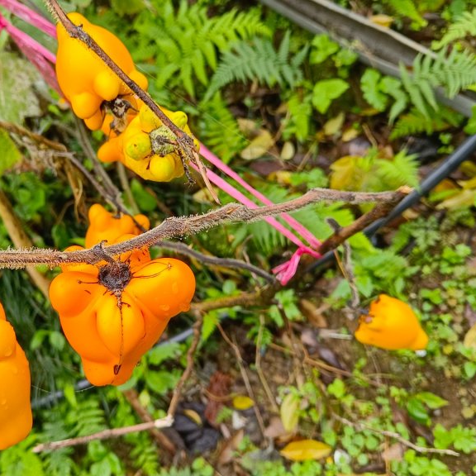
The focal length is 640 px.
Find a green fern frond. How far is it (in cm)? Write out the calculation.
Pixel: (258, 65)
Endpoints: (213, 73), (305, 57)
Size in the image = √((305 - 213)² + (73 - 57)²) = 93 px
Physical size ≈ 9.0 cm
Distance = focal length × physical size / size in the image = 640 × 9.0 / 93 = 61.9 cm
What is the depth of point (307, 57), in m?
0.628
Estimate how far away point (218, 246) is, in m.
0.623
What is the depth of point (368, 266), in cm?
57.6
